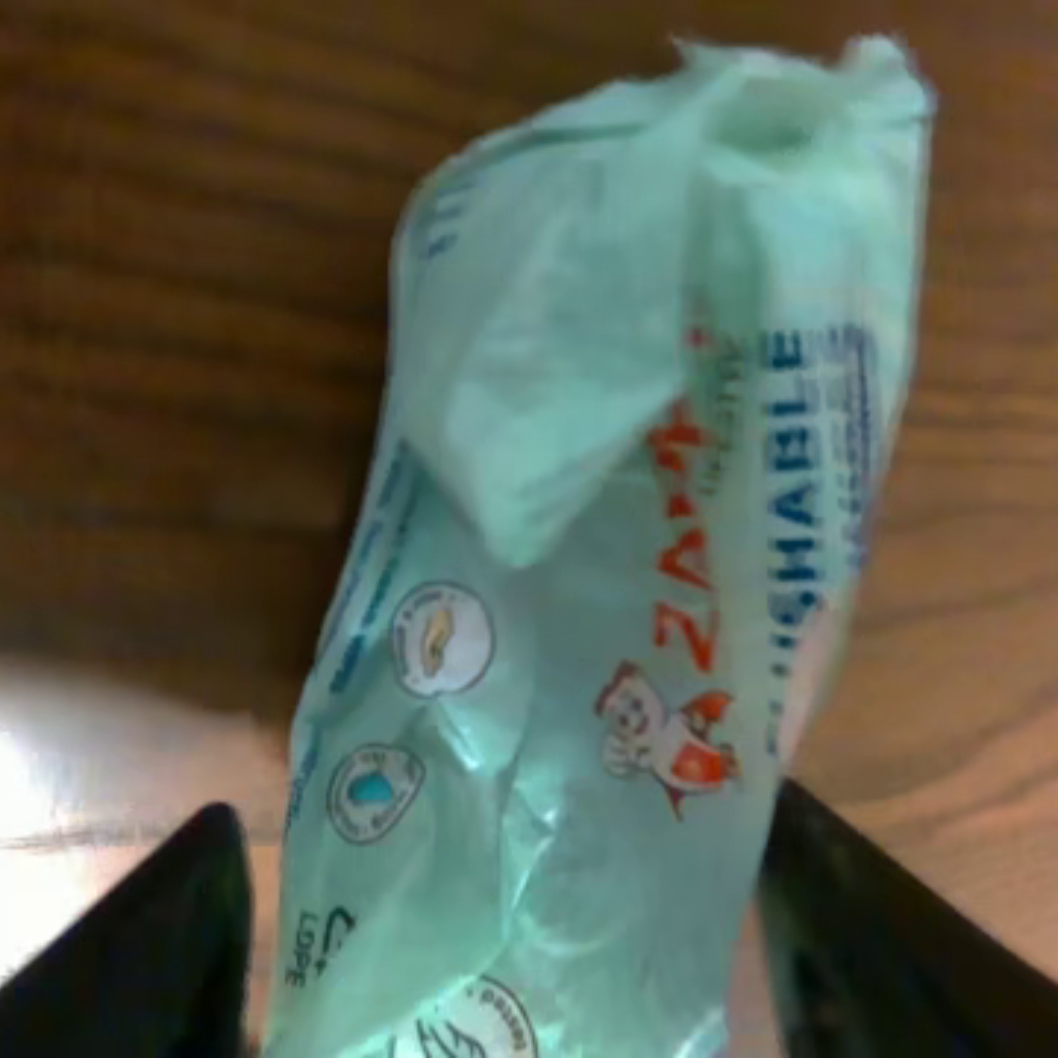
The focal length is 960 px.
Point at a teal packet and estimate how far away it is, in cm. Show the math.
Position in the image: (656, 248)
Endpoints: (364, 503), (850, 605)
Span in the image = sqrt((850 - 364)**2 + (605 - 503)**2) = 497 px
True span ~ 4.6 cm
Depth = focal length * true span / span in the image = 960 * 4.6 / 497 = 8.9 cm
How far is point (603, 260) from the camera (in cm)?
8.4
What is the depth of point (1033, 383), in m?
0.150
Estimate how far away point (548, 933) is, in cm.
8.2
